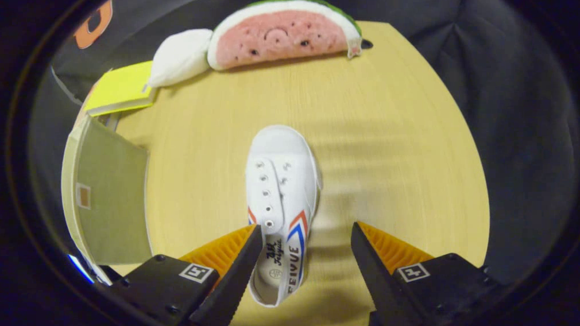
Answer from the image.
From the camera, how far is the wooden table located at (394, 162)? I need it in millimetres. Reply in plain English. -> It's 208 mm away.
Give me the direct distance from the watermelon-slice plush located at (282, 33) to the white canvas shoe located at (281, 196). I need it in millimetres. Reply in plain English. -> That's roughly 268 mm.
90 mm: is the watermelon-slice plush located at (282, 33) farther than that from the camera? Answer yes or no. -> yes
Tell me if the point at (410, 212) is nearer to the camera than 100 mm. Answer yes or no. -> no
